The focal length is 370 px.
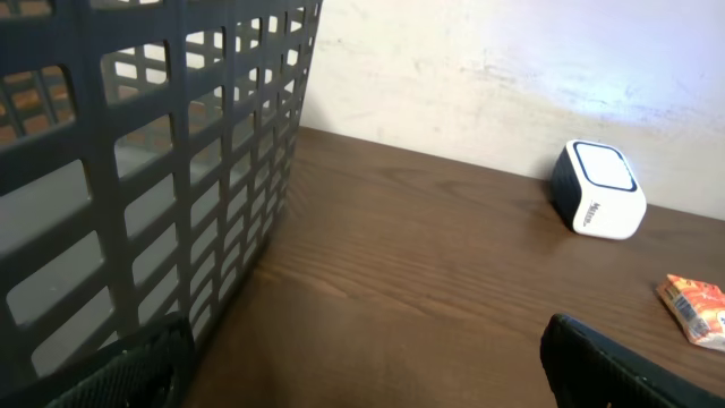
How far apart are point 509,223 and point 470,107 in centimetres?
20.1

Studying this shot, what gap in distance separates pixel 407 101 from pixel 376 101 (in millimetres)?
49

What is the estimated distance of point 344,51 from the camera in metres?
0.560

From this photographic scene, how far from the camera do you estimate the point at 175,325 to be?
0.091m

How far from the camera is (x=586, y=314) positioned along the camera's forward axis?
0.357 metres

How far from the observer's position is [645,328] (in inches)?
13.99

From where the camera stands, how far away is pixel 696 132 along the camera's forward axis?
0.527m

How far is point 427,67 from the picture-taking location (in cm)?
55.1

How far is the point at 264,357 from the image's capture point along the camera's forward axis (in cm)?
26.5

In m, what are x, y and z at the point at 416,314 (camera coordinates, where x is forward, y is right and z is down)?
(0.323, 0.045, 0.096)

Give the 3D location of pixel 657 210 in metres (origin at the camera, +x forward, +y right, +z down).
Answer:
(0.581, 0.467, 0.008)

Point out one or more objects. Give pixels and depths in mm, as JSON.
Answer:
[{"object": "scanner", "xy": [598, 189], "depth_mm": 453}]

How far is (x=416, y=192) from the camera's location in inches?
19.77

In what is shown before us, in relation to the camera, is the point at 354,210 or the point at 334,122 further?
the point at 334,122

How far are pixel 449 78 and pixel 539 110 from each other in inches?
5.70

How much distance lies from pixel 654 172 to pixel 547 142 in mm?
172

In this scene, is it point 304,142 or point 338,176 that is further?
point 304,142

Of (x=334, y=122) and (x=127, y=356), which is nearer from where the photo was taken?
(x=127, y=356)
